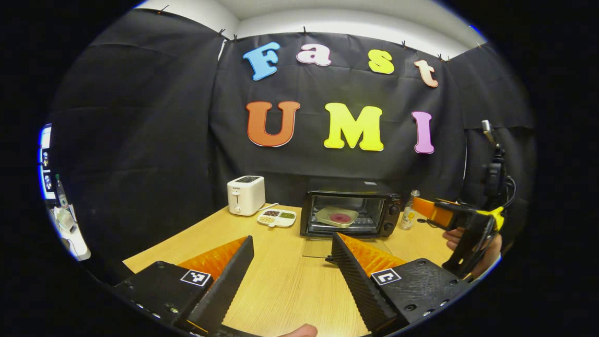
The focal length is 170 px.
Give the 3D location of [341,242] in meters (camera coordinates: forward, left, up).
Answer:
(0.123, -0.036, -0.070)

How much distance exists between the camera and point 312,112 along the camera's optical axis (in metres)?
0.871

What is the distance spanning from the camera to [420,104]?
0.775 meters

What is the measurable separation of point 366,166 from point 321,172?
246mm

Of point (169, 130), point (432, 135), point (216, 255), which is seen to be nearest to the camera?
point (216, 255)

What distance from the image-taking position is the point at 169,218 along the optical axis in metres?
0.669

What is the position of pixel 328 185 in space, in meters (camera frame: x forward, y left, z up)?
(0.594, -0.106, -0.071)

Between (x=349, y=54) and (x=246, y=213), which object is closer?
(x=246, y=213)

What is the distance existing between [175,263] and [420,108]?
54.94 inches

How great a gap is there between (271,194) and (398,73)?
3.908ft

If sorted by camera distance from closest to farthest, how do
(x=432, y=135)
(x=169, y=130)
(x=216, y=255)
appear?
(x=216, y=255)
(x=169, y=130)
(x=432, y=135)

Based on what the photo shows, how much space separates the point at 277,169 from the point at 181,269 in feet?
2.802

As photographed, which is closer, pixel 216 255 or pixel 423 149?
pixel 216 255

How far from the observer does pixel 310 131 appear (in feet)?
2.877

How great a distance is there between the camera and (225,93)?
84.6cm

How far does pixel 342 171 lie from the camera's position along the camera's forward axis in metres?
0.867

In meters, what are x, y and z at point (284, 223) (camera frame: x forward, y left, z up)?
(0.609, 0.055, -0.242)

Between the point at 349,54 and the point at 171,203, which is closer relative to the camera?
the point at 171,203

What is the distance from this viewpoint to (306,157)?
0.887m

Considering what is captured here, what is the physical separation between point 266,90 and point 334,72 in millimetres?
433

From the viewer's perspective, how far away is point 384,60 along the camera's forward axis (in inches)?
30.61

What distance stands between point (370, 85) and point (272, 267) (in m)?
1.085

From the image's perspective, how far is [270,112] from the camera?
89.5 centimetres
